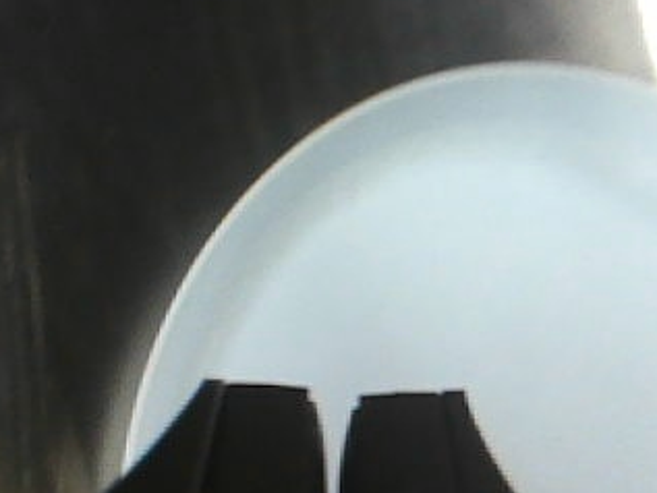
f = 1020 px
Along the camera's viewing axis, the spot at pixel (146, 458) is 9.5 cm out.
Looking through the camera, the spot at pixel (585, 106) is about 25.2 cm away.
Measured from the camera, the spot at pixel (562, 88) is 25.1 cm away.
The spot at pixel (500, 114) sits 24.4 cm from the camera.
The distance between the lens and the spot at pixel (415, 183) is 23.3 cm.
The spot at pixel (552, 146) and the spot at pixel (585, 106) are 1.5 cm apart.
A string stretched from the spot at pixel (500, 114) to the spot at pixel (562, 88) would measure 1.9 cm.
